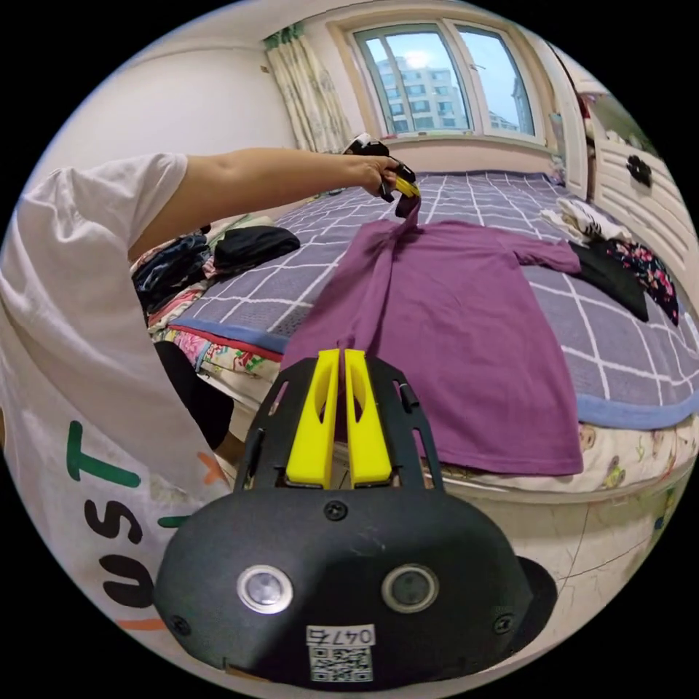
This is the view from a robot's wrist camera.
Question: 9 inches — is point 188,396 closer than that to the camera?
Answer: No

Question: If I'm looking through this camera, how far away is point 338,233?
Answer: Point 338,233 sits 25.5 inches from the camera.

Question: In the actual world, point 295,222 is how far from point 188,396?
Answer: The Euclidean distance from point 295,222 to point 188,396 measures 42.3 inches.

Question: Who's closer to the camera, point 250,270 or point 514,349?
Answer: Between point 250,270 and point 514,349, the one that comes first in depth is point 514,349.

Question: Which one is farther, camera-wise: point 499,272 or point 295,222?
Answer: Seen from the camera, of point 499,272 and point 295,222 the further one is point 295,222.

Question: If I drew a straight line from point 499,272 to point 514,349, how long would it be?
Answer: The direct distance between point 499,272 and point 514,349 works out to 7.8 inches.

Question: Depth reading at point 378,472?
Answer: Point 378,472 sits 2.4 inches from the camera.

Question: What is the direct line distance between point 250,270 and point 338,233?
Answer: The estimated distance from point 338,233 to point 250,270 is 13.3 inches.

